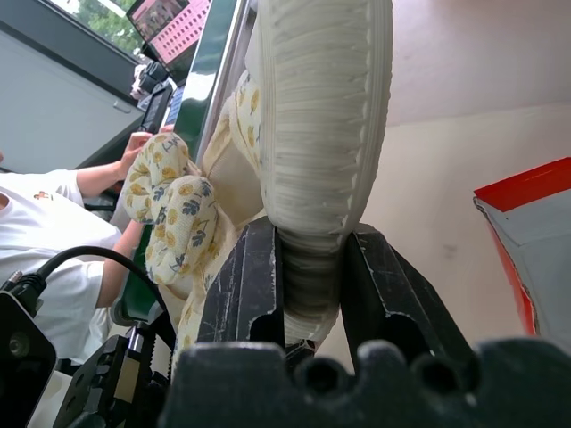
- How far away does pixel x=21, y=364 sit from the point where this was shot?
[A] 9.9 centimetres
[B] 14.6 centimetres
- [B]
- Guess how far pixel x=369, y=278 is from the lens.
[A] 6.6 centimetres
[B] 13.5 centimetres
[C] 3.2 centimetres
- [A]
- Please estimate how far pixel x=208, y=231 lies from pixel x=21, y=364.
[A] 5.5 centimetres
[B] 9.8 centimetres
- [B]
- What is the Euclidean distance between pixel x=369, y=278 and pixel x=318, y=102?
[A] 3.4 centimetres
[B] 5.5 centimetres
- [A]
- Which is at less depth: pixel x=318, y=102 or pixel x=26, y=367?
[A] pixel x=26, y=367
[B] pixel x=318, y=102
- [B]
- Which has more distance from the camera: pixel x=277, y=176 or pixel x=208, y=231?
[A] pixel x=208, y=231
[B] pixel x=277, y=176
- [A]
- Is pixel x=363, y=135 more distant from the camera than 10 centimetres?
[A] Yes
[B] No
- [B]
